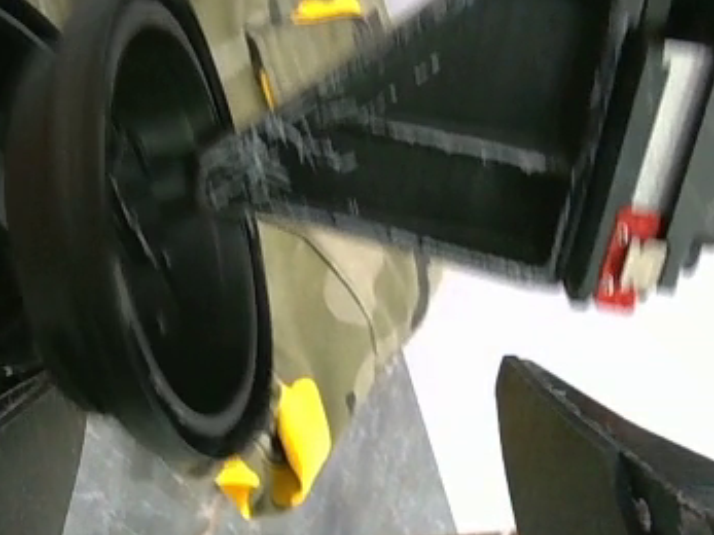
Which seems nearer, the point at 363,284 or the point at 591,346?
the point at 363,284

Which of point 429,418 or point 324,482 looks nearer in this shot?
point 324,482

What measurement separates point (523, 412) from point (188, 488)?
20.2 centimetres

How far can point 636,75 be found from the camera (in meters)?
0.144

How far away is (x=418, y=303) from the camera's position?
430 millimetres

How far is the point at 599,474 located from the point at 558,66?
91mm

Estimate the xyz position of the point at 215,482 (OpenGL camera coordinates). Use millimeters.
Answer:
(-57, -86, -318)

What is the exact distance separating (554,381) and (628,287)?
3.2 cm

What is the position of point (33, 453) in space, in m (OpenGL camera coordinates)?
(-0.049, -0.028, -0.117)

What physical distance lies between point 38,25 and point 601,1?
121 mm

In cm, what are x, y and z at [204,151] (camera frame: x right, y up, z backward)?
(-3.4, 2.5, -17.6)

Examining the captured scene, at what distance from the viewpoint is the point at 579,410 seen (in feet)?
0.386

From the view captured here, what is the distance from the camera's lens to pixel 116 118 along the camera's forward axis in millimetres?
158

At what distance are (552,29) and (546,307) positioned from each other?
0.379 metres

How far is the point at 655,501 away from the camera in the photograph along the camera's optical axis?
8.7cm

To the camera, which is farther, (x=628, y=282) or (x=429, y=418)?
(x=429, y=418)

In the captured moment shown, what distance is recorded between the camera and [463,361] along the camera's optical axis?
1.832ft

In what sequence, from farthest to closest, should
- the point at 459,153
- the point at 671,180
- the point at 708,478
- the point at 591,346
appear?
the point at 591,346 → the point at 459,153 → the point at 671,180 → the point at 708,478

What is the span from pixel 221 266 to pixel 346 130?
0.131 feet

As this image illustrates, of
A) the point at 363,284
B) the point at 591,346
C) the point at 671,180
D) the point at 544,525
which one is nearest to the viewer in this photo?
the point at 544,525

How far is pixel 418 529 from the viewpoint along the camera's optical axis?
0.498 meters

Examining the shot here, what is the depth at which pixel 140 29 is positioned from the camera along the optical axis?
0.143 metres

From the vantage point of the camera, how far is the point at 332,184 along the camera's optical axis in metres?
0.177
